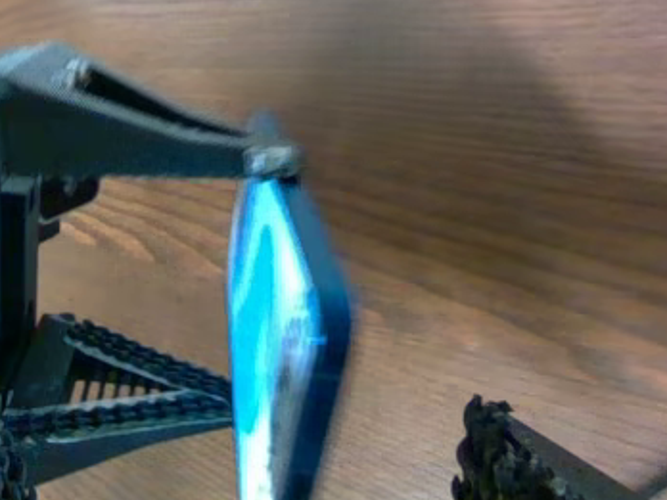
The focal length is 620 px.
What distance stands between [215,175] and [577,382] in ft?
0.570

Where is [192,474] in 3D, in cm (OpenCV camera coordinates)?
(-7.3, 11.7, 31.4)

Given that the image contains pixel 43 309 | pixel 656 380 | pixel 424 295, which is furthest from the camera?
pixel 43 309

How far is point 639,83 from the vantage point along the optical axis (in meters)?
0.289

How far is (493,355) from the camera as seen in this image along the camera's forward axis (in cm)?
27.3

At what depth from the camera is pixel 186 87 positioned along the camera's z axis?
1.404 ft

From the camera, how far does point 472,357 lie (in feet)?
0.907

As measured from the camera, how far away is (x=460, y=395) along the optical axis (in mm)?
272

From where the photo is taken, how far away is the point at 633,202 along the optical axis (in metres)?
0.272

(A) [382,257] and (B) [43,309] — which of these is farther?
(B) [43,309]

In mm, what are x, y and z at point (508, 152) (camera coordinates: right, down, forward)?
(78, -45, 303)

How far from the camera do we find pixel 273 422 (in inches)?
4.93

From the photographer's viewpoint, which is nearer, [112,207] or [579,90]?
[579,90]

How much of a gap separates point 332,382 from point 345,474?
0.192 meters

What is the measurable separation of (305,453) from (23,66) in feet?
0.333

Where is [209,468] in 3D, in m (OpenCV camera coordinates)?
(-0.063, 0.112, 0.311)

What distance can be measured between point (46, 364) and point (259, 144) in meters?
0.099

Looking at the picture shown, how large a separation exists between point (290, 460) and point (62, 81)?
9.9 centimetres

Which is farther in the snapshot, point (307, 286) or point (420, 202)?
point (420, 202)

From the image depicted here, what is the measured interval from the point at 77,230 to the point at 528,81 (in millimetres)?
304

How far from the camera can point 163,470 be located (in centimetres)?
32.3

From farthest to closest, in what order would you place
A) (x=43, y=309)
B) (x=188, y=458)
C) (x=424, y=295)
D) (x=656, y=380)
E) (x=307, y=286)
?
1. (x=43, y=309)
2. (x=188, y=458)
3. (x=424, y=295)
4. (x=656, y=380)
5. (x=307, y=286)

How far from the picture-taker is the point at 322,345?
103mm
